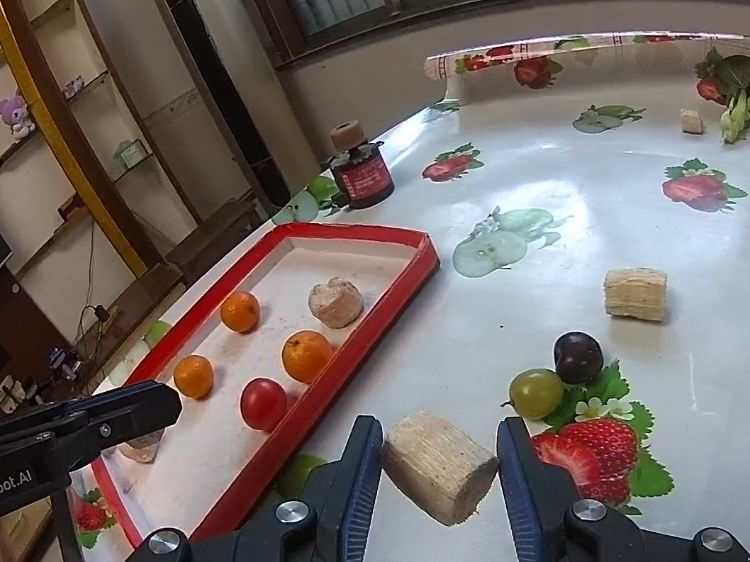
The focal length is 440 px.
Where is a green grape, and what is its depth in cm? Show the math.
Position in the image: (537, 392)
Edge pixels: (509, 394), (563, 394)
Size in the image = 563 − 509 = 54 px
True size ≈ 2.7 cm
Depth = focal length × true size / size in the image = 440 × 2.7 / 54 = 22.0 cm
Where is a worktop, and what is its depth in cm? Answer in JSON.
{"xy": [709, 467], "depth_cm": 16.5}
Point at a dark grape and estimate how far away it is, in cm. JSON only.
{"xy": [578, 357], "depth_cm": 21.2}
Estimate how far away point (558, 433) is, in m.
0.207
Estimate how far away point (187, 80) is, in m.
1.727
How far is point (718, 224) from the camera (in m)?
0.271
